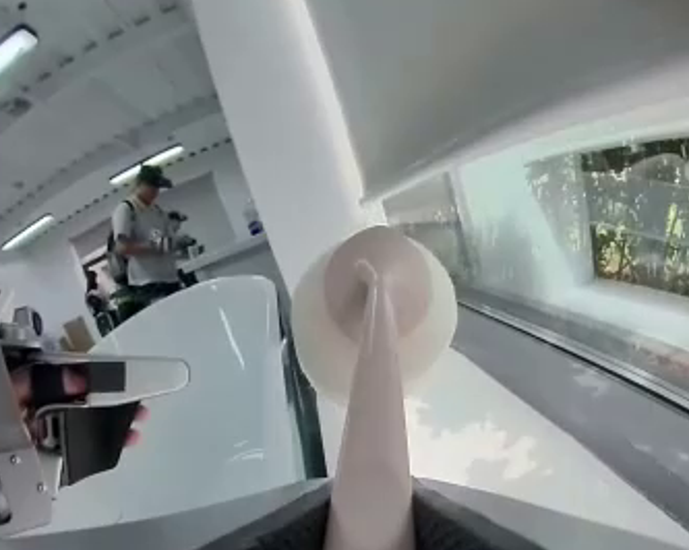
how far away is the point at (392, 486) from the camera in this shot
About 8.4 centimeters.

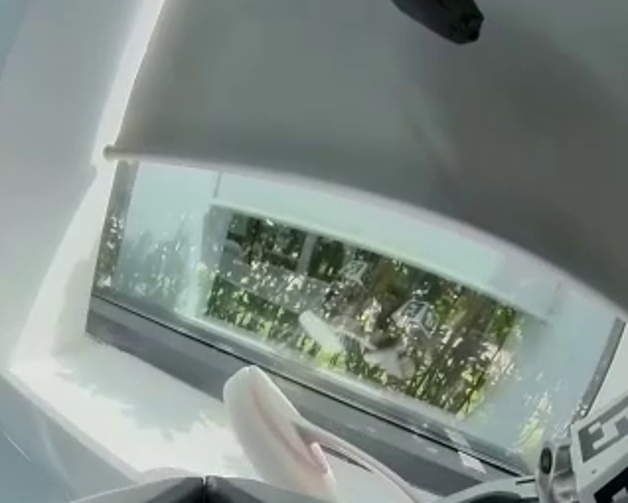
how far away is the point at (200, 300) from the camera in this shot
About 67.8 centimeters.

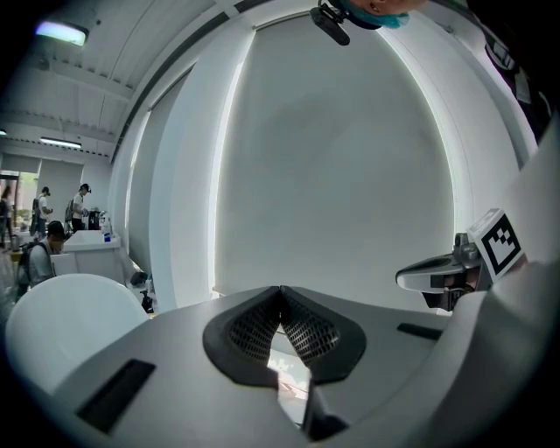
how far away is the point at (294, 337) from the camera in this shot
About 7.8 centimeters.

